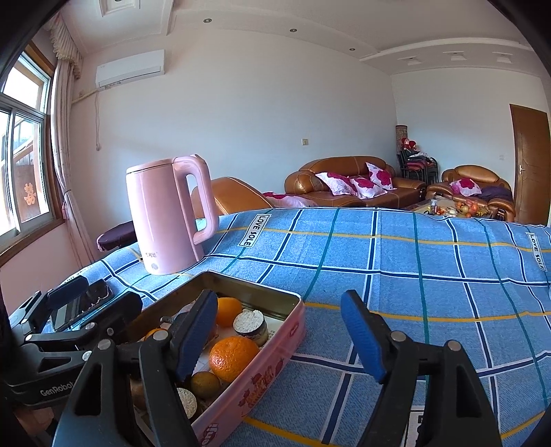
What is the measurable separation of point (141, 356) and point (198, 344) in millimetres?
28

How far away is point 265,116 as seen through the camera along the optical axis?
2254 mm

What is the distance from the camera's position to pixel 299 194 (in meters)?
2.352

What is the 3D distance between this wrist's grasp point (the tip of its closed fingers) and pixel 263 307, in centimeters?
12.5

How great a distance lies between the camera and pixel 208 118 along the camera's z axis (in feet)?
6.453

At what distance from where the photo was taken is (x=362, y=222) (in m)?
0.364

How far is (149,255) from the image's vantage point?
35.3 cm

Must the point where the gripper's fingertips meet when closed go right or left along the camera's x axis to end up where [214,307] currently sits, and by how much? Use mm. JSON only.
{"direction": "left", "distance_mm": 35}

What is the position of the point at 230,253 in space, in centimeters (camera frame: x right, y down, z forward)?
(-9.1, 3.3, 40.0)

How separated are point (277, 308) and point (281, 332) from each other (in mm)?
69

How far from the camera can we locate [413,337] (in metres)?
0.168

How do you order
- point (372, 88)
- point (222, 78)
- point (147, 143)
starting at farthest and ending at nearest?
point (372, 88), point (222, 78), point (147, 143)

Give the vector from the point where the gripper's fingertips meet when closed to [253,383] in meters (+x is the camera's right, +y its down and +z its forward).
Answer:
(-0.019, 0.074, 0.001)

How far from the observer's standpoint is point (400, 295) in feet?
0.758

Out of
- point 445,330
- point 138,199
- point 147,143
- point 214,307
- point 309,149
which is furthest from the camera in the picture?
point 309,149

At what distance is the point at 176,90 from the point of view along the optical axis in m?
1.687

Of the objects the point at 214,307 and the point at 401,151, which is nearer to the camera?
the point at 214,307

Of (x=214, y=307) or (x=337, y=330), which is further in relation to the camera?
(x=337, y=330)

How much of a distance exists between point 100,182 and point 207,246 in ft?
6.859

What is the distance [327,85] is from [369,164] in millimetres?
1379

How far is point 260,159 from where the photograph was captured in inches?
93.94

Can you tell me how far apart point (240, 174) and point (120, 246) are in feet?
4.912

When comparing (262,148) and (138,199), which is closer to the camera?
(138,199)

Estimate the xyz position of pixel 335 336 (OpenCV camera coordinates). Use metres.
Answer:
(0.059, 0.103, 0.196)

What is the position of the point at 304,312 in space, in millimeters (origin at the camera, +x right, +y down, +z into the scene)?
(26, 74, 196)

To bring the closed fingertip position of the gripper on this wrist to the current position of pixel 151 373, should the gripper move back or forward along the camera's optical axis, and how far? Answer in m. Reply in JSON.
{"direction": "back", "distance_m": 0.078}

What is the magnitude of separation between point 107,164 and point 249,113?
169.2 cm
